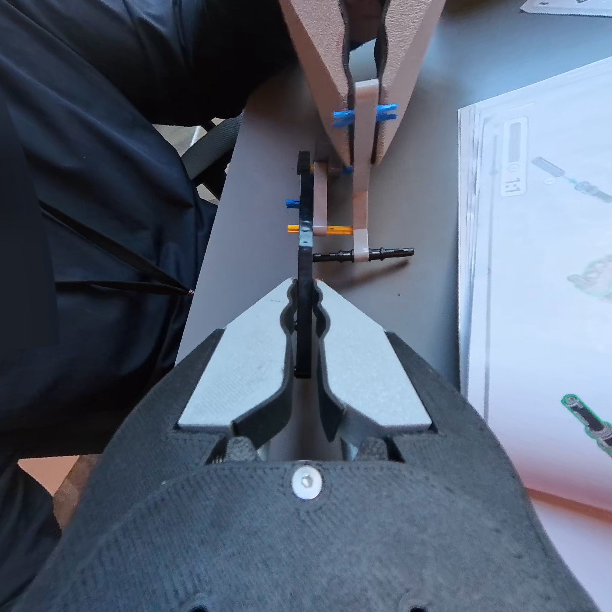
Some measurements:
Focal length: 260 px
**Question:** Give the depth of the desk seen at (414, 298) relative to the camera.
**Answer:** 13.8 cm, roughly.

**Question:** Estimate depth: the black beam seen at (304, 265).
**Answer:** 13.9 cm from the camera.

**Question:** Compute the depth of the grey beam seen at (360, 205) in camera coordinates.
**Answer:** Its depth is about 13.5 cm.

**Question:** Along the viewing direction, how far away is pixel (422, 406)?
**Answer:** Close to 6.9 cm.

